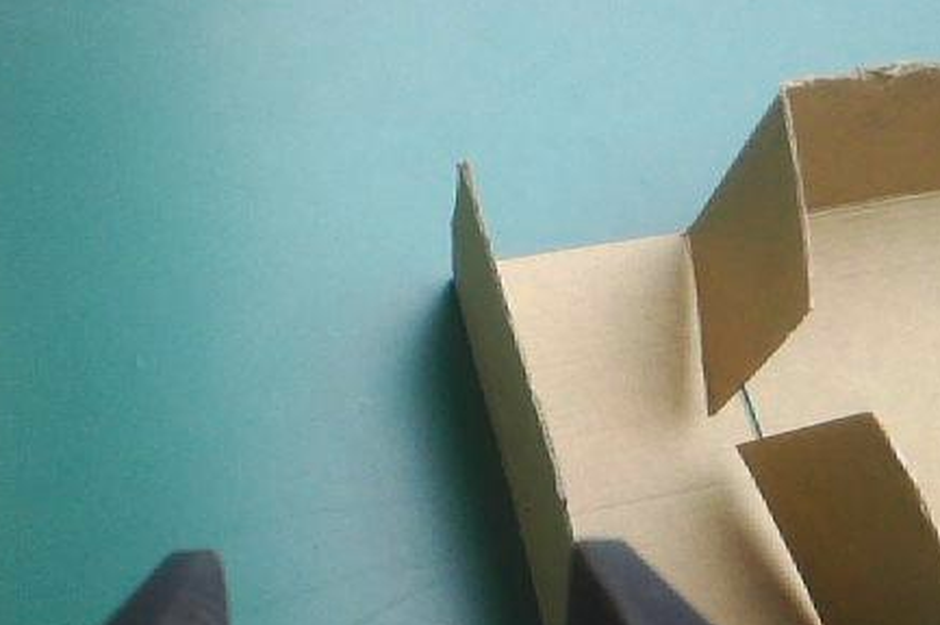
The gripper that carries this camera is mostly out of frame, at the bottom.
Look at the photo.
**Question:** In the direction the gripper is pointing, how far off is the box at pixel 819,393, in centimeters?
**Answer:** 29.4 centimeters.

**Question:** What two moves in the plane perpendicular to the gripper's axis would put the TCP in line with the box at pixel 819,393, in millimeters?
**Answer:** Right: 174 millimeters, down: 102 millimeters.

